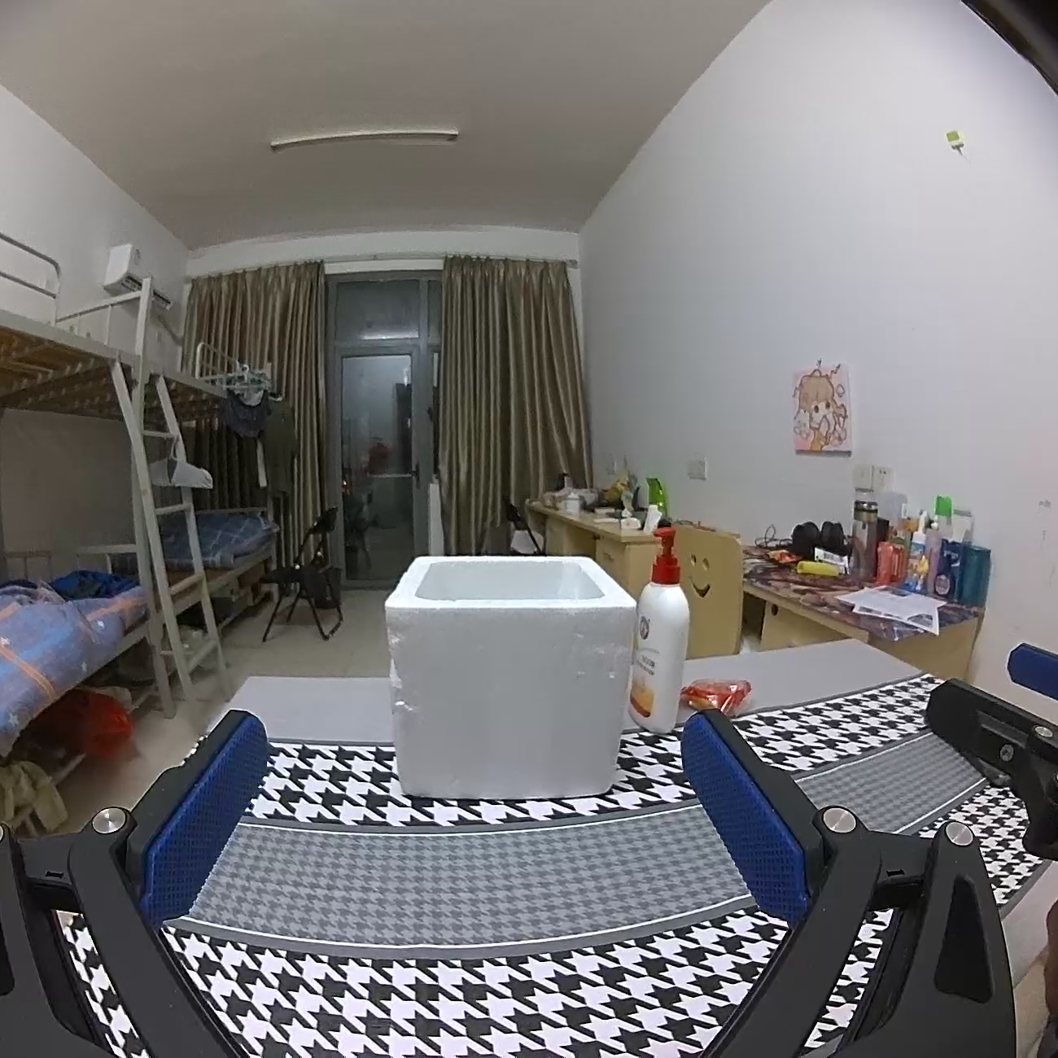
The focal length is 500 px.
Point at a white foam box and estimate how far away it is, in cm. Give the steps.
Location: (508, 671)
Endpoints: (390, 677), (629, 677)
Apparent span = 629 - 390 = 239 px
True span ≈ 16.8 cm
Distance from the camera = focal length * true span / apparent span = 500 * 16.8 / 239 = 35.1 cm
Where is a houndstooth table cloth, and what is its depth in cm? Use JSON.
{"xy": [470, 861], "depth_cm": 29.2}
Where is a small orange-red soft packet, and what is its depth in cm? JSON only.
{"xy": [717, 692], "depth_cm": 47.7}
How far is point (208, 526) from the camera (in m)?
3.202
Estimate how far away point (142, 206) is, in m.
2.355
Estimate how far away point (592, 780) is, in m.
0.355
